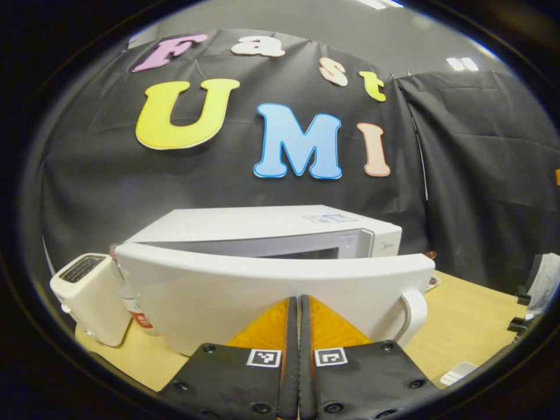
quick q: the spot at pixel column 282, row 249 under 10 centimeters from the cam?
no

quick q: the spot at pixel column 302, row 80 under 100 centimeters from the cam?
yes

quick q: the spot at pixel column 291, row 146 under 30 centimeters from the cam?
no

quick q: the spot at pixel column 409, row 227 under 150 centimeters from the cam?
yes

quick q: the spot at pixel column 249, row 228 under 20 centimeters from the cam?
no

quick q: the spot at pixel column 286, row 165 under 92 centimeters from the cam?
yes

